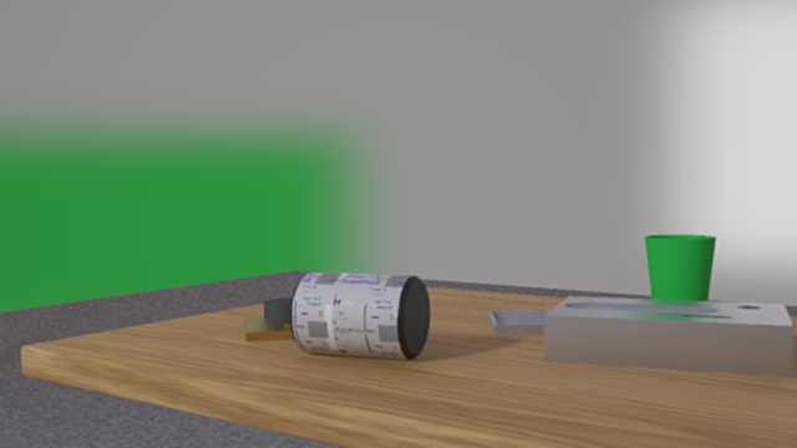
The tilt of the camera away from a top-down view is 87 degrees.
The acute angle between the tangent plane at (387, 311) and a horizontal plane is 74 degrees.
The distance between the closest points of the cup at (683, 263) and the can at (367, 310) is 26.7 cm.
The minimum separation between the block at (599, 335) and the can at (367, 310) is 10.7 cm.
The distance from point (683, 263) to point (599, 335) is 20.6 cm.
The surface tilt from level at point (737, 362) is 90 degrees.
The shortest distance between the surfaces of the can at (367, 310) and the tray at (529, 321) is 10.3 cm.
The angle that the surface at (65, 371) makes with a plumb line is 0 degrees.
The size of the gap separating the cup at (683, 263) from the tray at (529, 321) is 10.9 cm.
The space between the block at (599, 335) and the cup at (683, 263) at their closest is 7.5 cm.
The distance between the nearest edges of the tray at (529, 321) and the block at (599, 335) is 1.3 cm.
